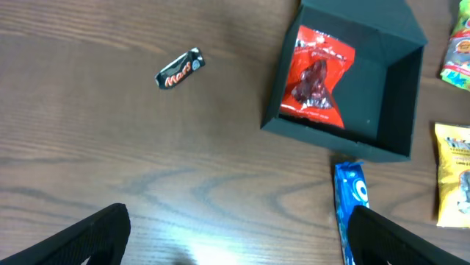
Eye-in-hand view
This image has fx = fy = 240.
Relative to the gripper, the small sweet at (173, 73) is on the left.
The lateral shift required before the jaws line up with the blue Oreo pack is 17 centimeters right.
Moving straight along its axis, the tool tip reaches the level of the red snack packet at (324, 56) after 31 centimeters.
To aim directly at the red snack packet, the end effector must shift, in its own camera frame, up.
The left-right offset of the red snack packet with respect to the end effector is 13 centimeters right.
